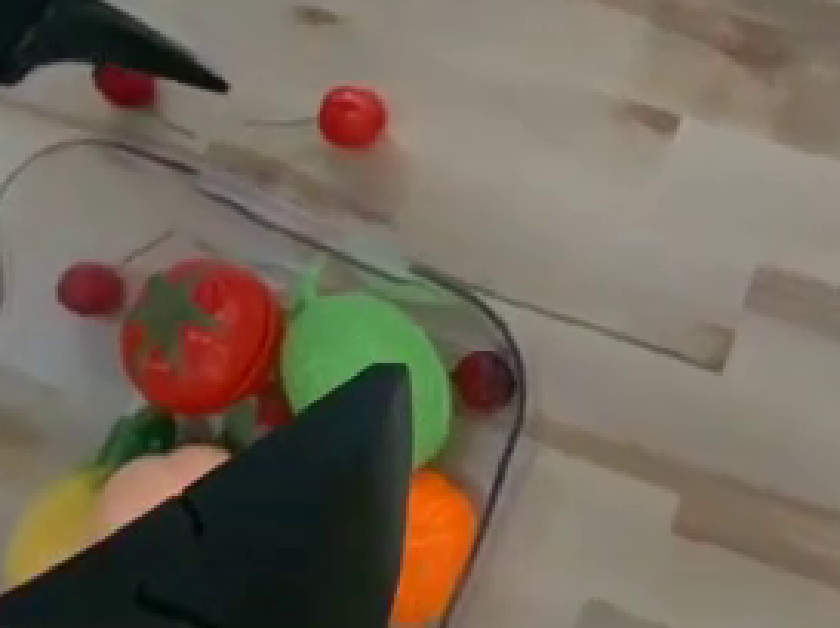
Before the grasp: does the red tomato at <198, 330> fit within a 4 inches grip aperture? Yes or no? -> yes
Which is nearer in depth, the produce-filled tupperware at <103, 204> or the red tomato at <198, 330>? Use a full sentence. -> Of the produce-filled tupperware at <103, 204> and the red tomato at <198, 330>, nearest the camera position is the red tomato.
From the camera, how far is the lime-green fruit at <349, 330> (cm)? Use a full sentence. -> The lime-green fruit at <349, 330> appears at a camera distance of 33.4 centimeters.
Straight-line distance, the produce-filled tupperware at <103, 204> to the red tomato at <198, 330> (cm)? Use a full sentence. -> A straight line from the produce-filled tupperware at <103, 204> to the red tomato at <198, 330> would be 10.6 centimeters long.
